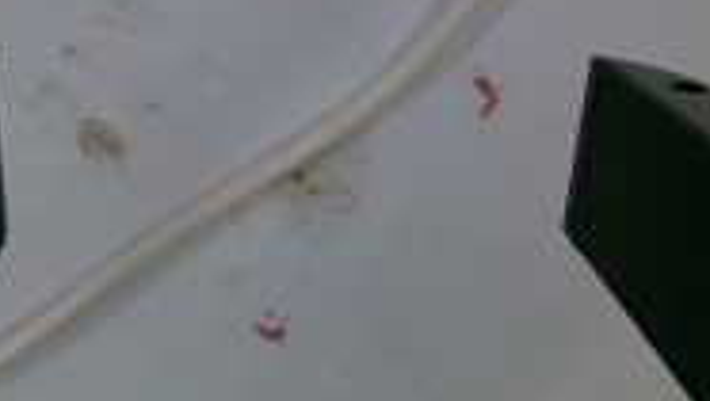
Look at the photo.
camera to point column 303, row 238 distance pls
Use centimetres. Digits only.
24.9
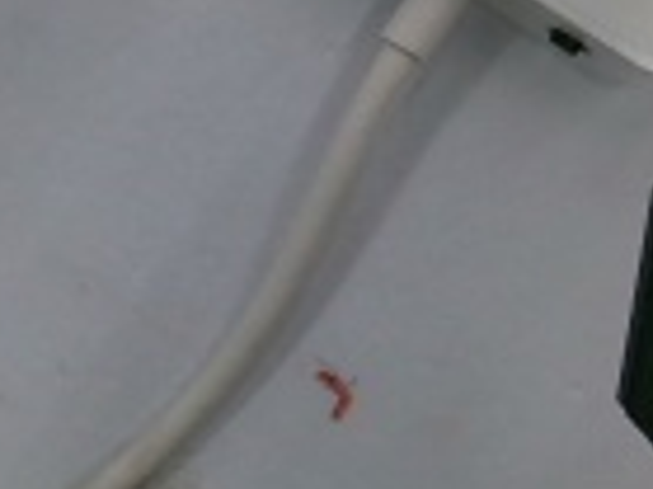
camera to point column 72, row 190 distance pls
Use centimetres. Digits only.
20.7
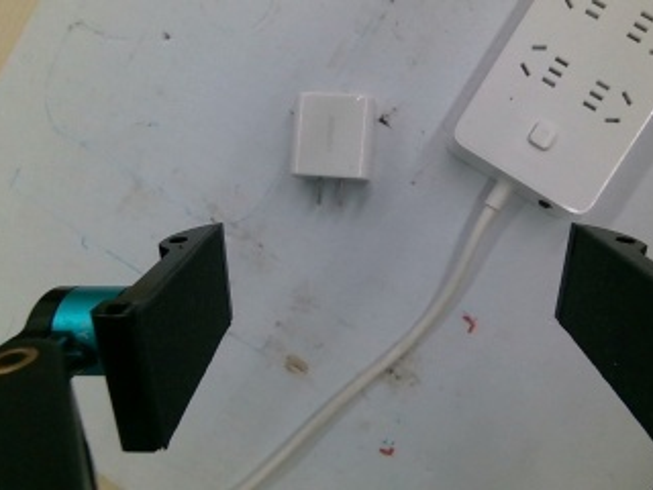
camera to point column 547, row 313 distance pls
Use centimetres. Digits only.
25.7
